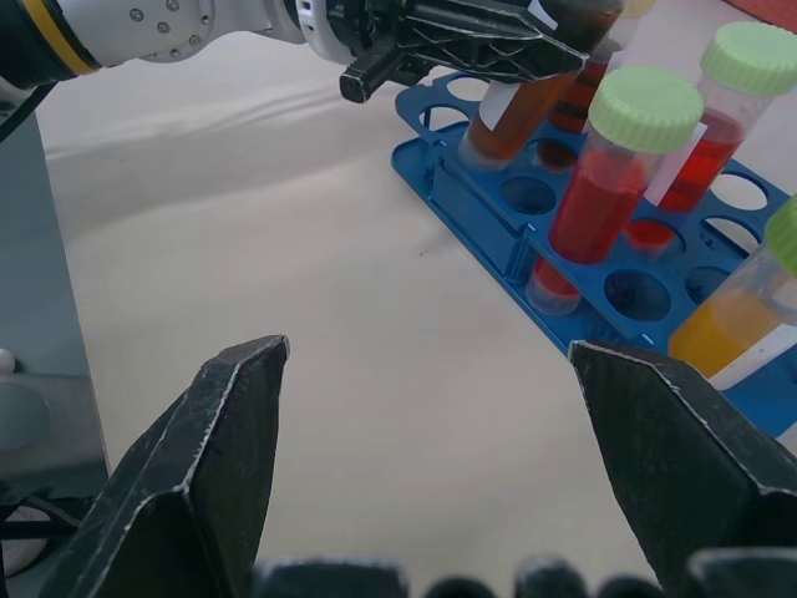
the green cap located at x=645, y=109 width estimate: 3.3 centimeters
